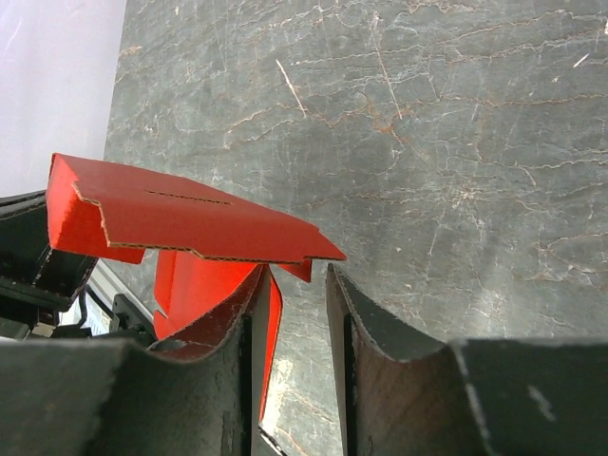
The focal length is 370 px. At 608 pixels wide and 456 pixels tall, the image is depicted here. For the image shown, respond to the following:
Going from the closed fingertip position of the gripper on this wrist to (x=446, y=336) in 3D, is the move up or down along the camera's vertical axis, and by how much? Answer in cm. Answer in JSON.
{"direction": "down", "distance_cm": 5.2}

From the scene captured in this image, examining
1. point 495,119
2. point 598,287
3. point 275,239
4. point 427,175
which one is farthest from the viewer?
point 427,175

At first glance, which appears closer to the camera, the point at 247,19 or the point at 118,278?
the point at 247,19

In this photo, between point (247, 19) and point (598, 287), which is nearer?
point (598, 287)

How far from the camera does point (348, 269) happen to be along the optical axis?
11.44 inches

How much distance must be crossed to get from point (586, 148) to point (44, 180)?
2.337 feet

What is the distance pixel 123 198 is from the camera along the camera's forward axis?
0.11m

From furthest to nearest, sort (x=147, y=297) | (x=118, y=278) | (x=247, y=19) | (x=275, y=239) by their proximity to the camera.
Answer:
(x=118, y=278) → (x=147, y=297) → (x=247, y=19) → (x=275, y=239)

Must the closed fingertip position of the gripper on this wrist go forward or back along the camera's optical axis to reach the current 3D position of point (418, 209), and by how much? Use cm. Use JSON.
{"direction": "forward", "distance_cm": 10.4}

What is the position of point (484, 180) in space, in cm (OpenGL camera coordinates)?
(11.2, 2.9, -22.6)

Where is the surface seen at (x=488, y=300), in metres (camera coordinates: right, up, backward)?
(0.114, -0.044, -0.225)

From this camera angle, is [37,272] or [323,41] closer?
[37,272]

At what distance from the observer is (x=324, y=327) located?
0.31 m

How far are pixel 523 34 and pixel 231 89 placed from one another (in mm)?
264

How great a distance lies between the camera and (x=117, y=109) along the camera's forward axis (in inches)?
21.89

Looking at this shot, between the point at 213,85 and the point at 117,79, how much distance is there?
9.83 inches

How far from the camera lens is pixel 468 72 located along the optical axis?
23.1 cm

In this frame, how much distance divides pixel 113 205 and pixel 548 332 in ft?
0.74

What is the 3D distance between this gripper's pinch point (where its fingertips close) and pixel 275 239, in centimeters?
3.4

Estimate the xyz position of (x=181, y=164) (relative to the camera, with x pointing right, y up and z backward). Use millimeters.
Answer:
(-143, 76, -440)

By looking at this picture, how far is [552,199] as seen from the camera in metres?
0.20

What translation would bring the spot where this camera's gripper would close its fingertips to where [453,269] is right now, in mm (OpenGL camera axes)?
(100, -8, -89)

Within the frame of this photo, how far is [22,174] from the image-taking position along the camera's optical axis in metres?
0.58

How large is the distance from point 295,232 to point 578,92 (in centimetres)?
17.9

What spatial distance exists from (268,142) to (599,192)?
25.0 centimetres

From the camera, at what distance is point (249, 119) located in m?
0.36

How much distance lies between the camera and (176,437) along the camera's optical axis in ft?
0.15
